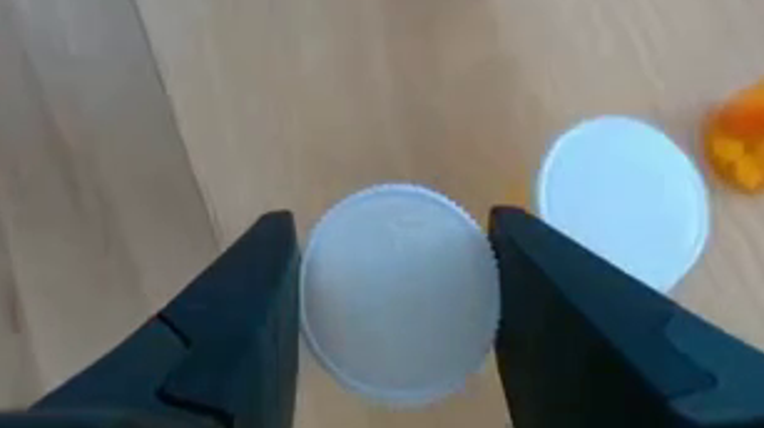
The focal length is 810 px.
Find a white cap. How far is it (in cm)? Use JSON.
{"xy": [396, 265], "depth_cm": 9.8}
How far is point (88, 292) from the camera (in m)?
0.309
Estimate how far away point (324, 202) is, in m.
0.177
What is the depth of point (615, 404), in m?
0.067
